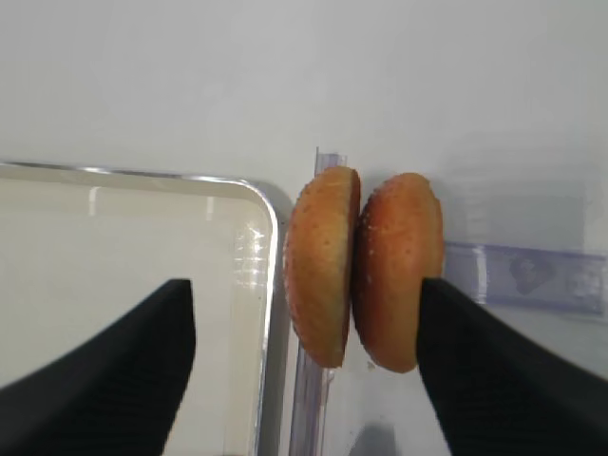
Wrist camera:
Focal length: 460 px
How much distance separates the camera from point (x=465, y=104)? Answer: Approx. 27.8cm.
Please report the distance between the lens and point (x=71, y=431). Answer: Approx. 6.1cm.
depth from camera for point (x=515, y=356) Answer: Approx. 8.0cm.
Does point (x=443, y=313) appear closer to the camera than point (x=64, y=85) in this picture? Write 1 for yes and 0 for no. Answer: 1
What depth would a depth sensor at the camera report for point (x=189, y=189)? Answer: Approx. 30.0cm.
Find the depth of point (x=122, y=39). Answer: Approx. 32.3cm.
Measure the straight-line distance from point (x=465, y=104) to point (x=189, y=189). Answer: Approx. 17.9cm.
